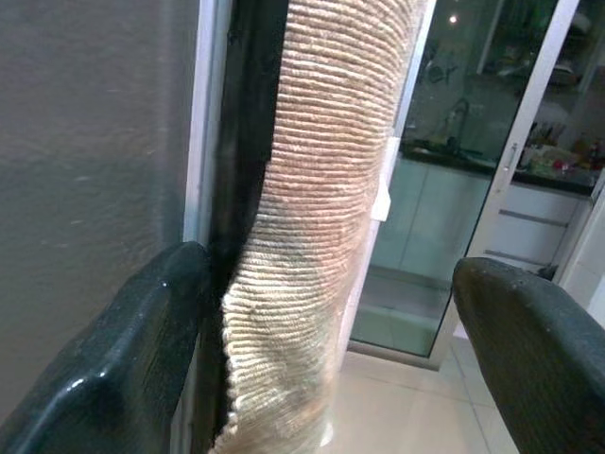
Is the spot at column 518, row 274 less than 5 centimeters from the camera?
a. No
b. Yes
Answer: a
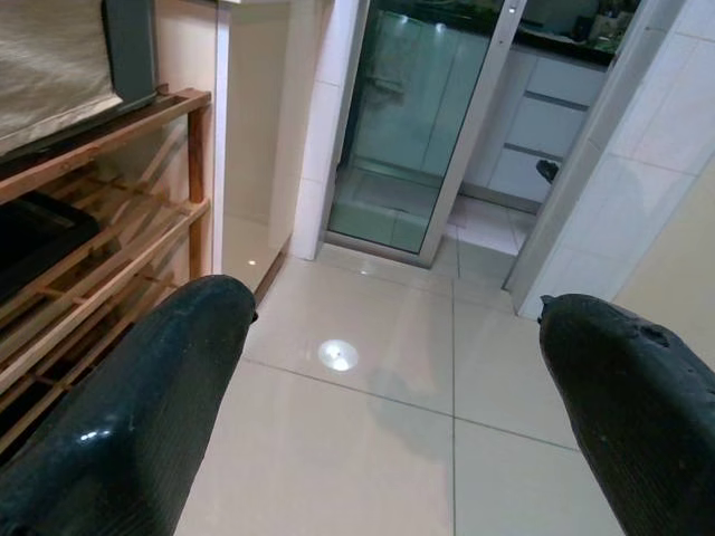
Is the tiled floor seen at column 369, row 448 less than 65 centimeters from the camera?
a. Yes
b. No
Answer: b
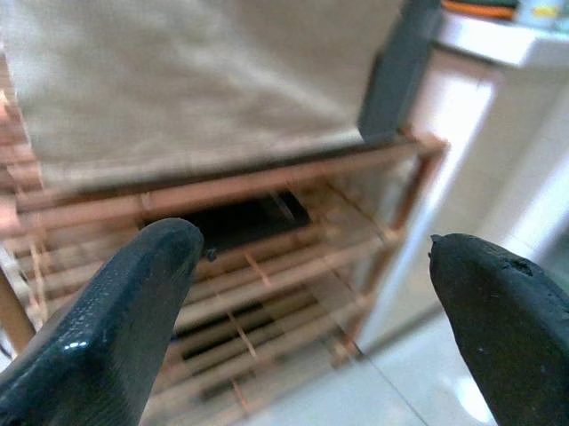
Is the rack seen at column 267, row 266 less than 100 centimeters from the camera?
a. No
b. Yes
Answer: b
